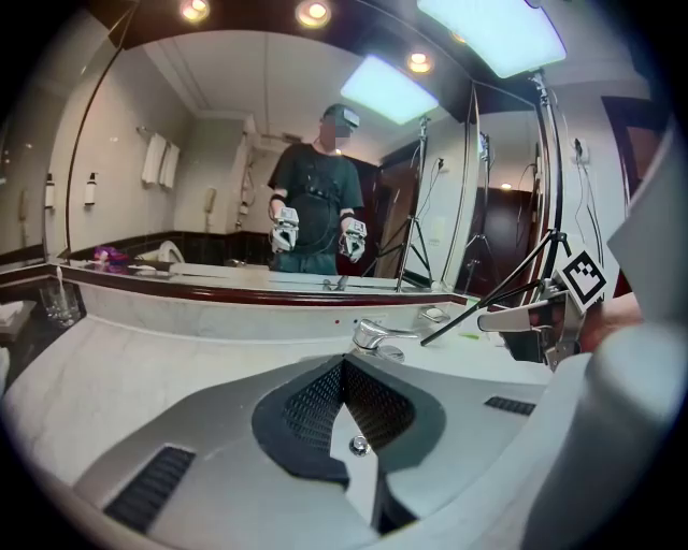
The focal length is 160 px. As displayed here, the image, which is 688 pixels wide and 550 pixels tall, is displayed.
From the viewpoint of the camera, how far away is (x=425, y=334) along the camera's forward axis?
501 mm

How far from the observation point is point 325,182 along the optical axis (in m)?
0.823

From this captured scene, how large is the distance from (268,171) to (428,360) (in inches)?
94.74

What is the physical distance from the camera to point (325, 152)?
79.4cm

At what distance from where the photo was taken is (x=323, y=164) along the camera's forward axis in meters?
0.799

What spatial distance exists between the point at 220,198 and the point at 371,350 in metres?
1.842

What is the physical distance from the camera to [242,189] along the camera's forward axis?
172.0 cm

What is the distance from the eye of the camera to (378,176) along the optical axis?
1.759 m

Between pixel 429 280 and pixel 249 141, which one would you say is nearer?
pixel 429 280

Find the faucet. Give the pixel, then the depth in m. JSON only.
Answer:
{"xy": [377, 335], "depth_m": 0.294}

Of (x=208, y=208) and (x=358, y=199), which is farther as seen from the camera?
(x=208, y=208)

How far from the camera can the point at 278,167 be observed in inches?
30.33

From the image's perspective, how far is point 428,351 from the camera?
41.3 centimetres

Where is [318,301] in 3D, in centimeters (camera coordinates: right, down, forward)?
(-5.3, 6.7, 36.3)

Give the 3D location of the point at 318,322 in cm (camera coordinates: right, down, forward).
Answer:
(-5.6, 12.5, 38.2)

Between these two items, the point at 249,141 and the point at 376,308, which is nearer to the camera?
the point at 376,308

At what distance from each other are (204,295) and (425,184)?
135.0 cm

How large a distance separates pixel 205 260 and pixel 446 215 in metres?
2.168
